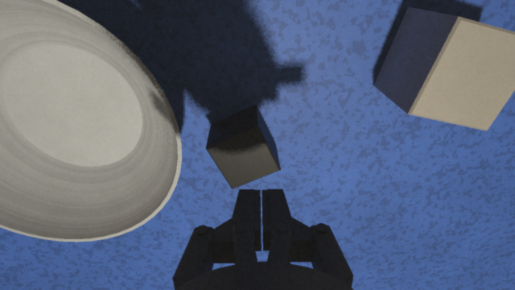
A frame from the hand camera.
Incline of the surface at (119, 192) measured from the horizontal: 49 degrees
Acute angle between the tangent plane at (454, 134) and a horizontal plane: 0 degrees
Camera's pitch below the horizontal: 60 degrees
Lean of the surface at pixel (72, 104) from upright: 90 degrees
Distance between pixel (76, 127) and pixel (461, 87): 23.9 centimeters
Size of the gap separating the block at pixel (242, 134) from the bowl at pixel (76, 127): 1.6 centimeters
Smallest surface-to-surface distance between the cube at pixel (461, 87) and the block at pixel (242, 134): 7.9 centimeters
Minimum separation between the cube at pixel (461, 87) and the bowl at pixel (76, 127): 12.7 centimeters
